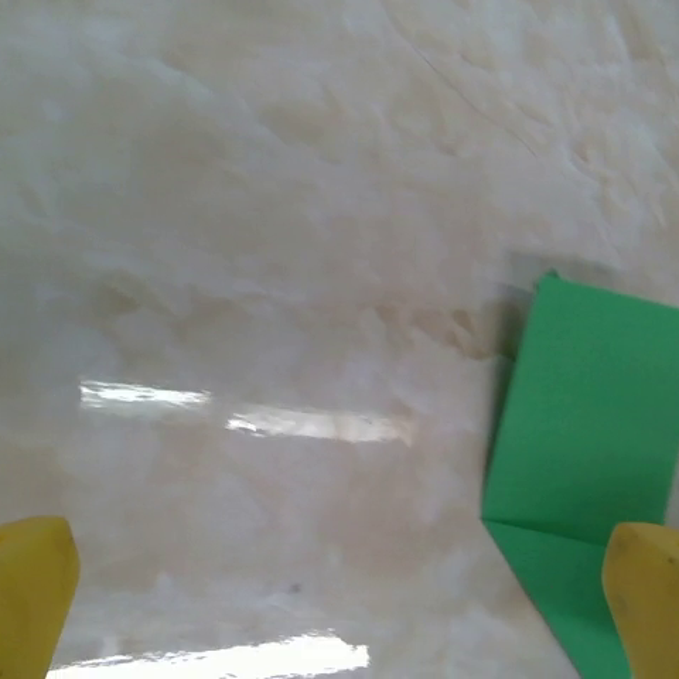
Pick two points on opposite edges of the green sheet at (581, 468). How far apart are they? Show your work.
Actual size: about 14.0 cm
Opposite edges: (547, 621), (621, 294)
Size in the image = sqrt((621 - 547)^2 + (621 - 294)^2) = 335 px
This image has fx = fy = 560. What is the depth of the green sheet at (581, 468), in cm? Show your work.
Distance = focal length * actual size / size in the image = 560 * 14.0 / 335 = 23.4 cm
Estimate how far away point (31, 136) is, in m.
0.152
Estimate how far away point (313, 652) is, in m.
0.187
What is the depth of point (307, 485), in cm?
18.9
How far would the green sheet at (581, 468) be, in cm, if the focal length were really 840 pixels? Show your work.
Distance = focal length * actual size / size in the image = 840 * 14.0 / 335 = 35.1 cm
